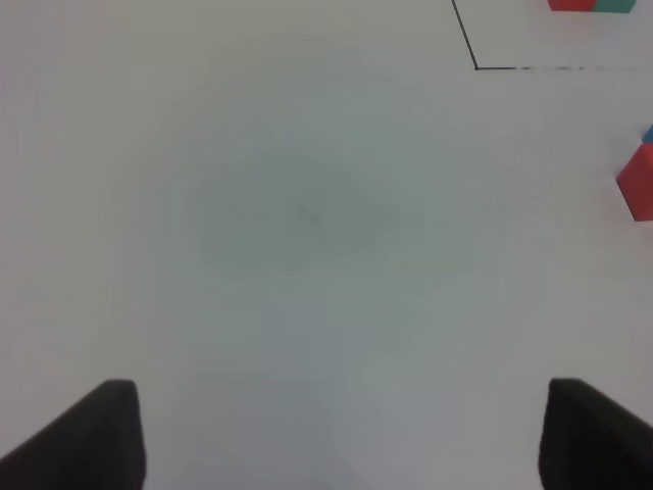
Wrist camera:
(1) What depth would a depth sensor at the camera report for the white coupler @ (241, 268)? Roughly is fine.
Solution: I can't tell, because I don't see any white coupler.
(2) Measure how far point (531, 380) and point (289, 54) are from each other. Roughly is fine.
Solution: roughly 318 mm
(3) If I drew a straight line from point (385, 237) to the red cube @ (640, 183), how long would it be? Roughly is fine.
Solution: Estimated: 184 mm.
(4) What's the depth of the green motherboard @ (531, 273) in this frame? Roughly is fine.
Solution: I'd need a view that shows the green motherboard, and this one doesn't.
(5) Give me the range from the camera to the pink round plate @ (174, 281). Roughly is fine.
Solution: I don't see a pink round plate.
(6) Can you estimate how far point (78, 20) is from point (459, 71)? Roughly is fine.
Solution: I get 322 mm.
